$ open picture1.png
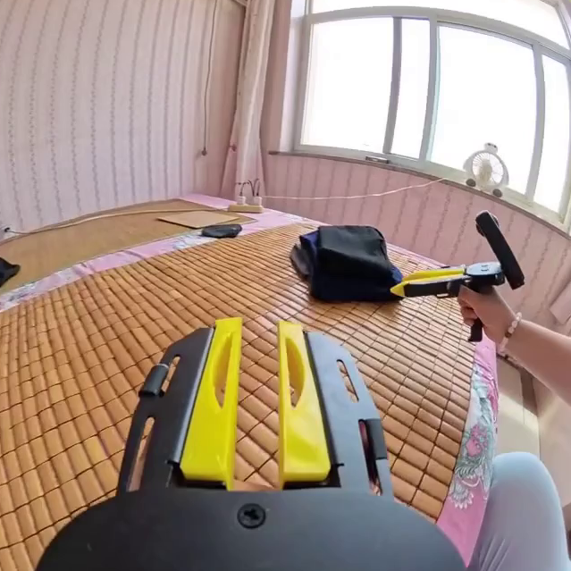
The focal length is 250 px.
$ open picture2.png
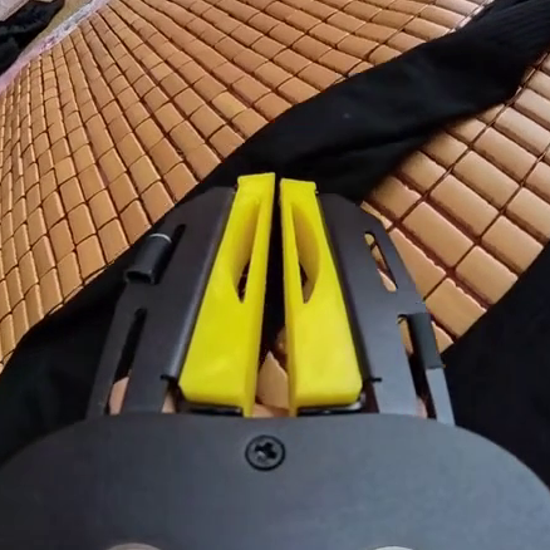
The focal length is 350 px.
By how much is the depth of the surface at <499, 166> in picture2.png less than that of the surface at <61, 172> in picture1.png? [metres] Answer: 1.21
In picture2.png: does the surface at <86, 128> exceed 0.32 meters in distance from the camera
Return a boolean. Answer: True
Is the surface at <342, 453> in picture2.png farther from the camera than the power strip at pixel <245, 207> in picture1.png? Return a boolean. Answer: False
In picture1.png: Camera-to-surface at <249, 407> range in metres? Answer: 0.39
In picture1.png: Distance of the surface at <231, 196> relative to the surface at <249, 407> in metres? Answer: 2.59
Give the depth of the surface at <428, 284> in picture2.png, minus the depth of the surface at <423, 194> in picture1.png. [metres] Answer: -1.63
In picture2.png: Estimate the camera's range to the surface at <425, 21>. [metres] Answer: 0.31
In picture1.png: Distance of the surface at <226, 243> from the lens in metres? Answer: 1.15
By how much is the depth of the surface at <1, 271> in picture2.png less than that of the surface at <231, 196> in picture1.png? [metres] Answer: 2.22
